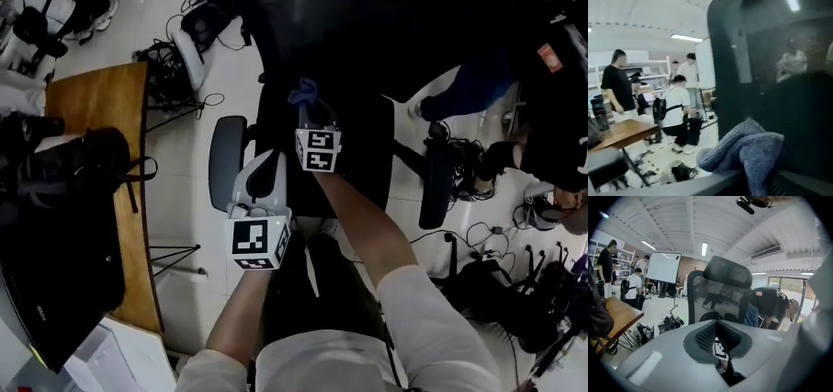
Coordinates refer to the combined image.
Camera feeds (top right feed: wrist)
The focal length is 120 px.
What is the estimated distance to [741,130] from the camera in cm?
9.5

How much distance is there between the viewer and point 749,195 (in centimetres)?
8.1

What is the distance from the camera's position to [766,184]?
7.8 cm

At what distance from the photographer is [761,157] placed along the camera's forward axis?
8.2 centimetres

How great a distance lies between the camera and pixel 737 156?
0.306ft

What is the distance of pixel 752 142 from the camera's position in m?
0.088

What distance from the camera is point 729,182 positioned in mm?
75
